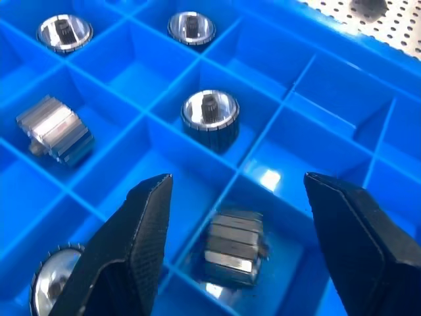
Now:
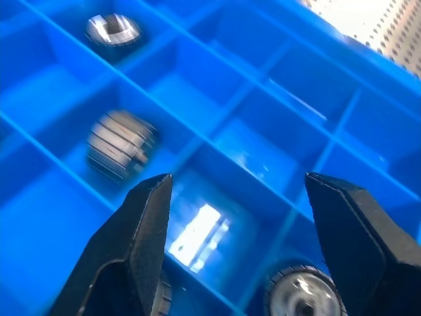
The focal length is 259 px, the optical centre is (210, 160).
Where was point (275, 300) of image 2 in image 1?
out of view
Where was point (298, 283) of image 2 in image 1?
out of view
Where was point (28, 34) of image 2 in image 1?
[132, 132]
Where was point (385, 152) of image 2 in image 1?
out of view
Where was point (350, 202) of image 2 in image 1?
on the gripper
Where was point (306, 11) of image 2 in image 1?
[418, 65]
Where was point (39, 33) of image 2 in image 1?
[141, 128]
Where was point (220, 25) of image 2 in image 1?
[307, 80]
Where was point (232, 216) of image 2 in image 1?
hidden
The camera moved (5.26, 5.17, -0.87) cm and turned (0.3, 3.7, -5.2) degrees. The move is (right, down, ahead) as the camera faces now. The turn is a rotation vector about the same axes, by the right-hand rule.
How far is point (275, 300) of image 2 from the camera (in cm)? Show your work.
In image 1: out of view, so can't triangulate
Depth ≈ 11.2 cm
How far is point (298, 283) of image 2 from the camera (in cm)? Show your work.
In image 1: out of view, so can't triangulate
Depth ≈ 11.5 cm
